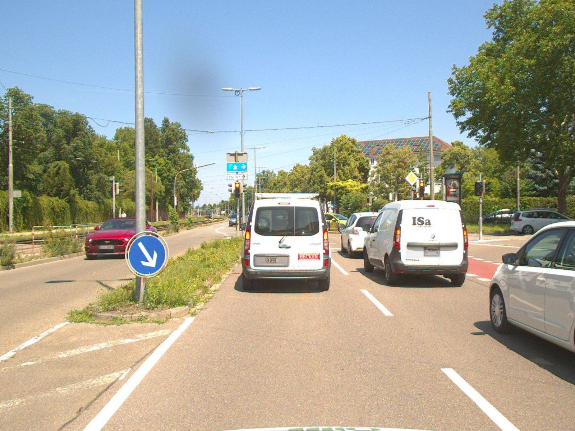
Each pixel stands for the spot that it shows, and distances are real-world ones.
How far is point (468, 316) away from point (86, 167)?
74425mm

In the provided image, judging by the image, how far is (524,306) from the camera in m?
6.84

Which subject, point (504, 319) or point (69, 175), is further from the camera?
point (69, 175)

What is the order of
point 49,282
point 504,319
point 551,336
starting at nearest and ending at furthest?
point 551,336 → point 504,319 → point 49,282

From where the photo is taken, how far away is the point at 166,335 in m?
7.27

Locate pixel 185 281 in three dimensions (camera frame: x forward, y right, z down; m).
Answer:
(11.14, -1.95, 1.19)

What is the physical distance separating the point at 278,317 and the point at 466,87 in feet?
141

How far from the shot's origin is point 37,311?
9378 millimetres

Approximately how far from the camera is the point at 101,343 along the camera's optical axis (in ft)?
22.4

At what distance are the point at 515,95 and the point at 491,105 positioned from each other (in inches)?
71.4

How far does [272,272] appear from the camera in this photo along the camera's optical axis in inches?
433

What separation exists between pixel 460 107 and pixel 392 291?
3864cm

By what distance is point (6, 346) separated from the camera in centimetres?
677

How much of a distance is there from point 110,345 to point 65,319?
2.06 meters

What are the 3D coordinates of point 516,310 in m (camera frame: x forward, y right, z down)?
(7.11, 2.84, 1.12)

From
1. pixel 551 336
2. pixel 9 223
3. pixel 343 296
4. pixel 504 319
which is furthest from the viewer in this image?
pixel 9 223

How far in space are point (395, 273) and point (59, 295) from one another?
6.77 metres

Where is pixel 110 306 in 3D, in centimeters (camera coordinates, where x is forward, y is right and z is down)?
(867, -261, 128)

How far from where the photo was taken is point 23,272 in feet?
53.4

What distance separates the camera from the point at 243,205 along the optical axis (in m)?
35.3

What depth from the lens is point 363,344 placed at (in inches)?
267

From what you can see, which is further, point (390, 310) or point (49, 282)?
point (49, 282)

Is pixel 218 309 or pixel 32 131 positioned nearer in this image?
pixel 218 309
